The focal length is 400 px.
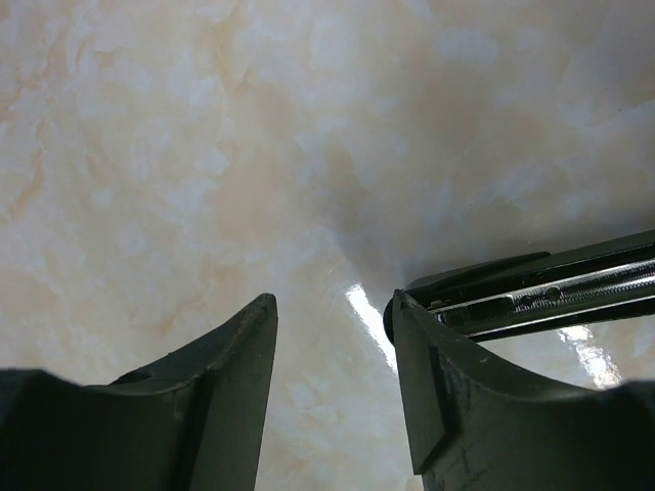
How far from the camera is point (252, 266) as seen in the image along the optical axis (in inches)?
8.14

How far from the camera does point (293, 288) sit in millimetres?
200

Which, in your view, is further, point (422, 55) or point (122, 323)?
point (122, 323)

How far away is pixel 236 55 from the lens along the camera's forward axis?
189mm

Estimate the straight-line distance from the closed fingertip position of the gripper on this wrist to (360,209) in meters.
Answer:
0.049

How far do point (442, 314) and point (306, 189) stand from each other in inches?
3.29

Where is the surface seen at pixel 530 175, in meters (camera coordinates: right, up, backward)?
(0.077, 0.027, -0.154)

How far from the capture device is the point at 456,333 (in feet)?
0.321

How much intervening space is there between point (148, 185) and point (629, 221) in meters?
0.227

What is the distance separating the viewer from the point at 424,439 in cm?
8.8

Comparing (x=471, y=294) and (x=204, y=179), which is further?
(x=204, y=179)

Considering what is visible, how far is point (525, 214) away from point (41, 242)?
0.291 meters

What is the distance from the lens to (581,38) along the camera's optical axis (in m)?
0.140

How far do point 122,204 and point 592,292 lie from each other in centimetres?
23.6

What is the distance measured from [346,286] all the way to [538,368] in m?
0.089

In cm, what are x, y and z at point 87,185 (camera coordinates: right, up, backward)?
(-14.8, 3.7, -24.0)

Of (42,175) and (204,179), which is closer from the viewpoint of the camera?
(204,179)

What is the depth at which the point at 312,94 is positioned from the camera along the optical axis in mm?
179

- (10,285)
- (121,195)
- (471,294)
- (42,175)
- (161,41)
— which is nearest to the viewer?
(471,294)

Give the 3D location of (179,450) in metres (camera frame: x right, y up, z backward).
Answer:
(-0.023, -0.031, -0.061)

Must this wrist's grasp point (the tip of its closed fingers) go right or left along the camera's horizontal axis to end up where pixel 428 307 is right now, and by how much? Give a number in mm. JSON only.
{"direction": "right", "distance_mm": 37}

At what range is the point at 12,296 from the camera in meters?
0.286

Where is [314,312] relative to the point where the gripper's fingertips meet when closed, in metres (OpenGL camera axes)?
(-0.010, -0.014, -0.049)

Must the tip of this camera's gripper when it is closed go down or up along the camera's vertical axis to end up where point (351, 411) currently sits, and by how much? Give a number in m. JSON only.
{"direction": "down", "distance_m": 0.064}

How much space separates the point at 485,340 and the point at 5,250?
31.8 cm

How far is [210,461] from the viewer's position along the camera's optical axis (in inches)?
2.79

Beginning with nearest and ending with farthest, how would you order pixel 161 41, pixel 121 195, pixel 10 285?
pixel 161 41
pixel 121 195
pixel 10 285
